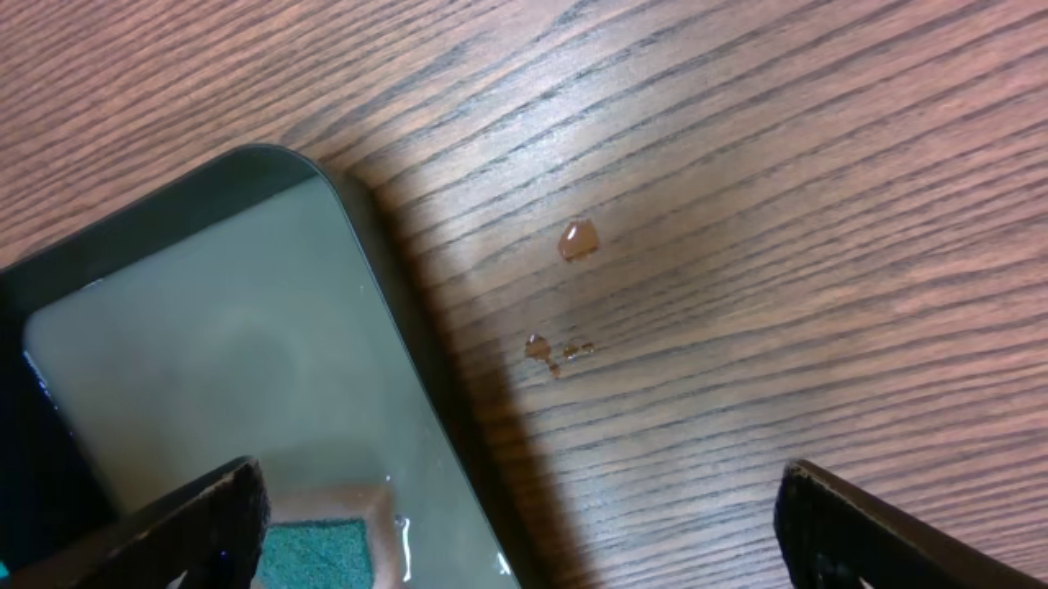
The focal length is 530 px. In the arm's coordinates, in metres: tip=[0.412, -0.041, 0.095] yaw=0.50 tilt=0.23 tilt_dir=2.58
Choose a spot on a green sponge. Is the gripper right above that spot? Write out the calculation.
Green sponge: pixel (315, 550)
Where the gripper would land: (551, 327)
Offset right in the picture ≈ -0.083 m
Offset up in the picture ≈ -0.081 m
Picture right, in the arm's axes = (cos(yaw), sin(yaw)) = (cos(0.50), sin(0.50)) = (0.878, 0.479)
Picture up, in the arm's axes = (-sin(yaw), cos(yaw)) = (-0.479, 0.878)
Move = offset right · picture right + offset up · picture up = -0.083 · (0.878, 0.479) + (-0.081) · (-0.479, 0.878) = (-0.034, -0.111) m
Goal = tip + move = (0.412, -0.041) + (-0.034, -0.111) = (0.378, -0.152) m
Distance to move = √((-0.034)² + (-0.111)²) = 0.116 m
Lined up (within 0.02 m)? 0.116 ≥ 0.02, so no
